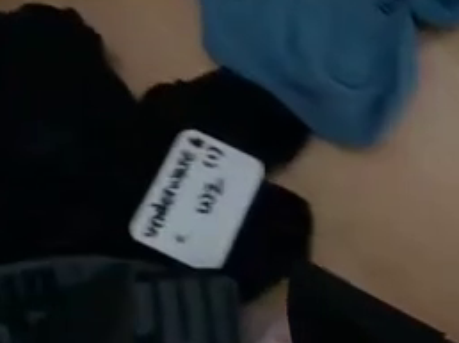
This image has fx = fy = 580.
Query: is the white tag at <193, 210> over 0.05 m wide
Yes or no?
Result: No.
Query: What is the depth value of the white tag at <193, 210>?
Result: It's roughly 0.216 m from the lens.
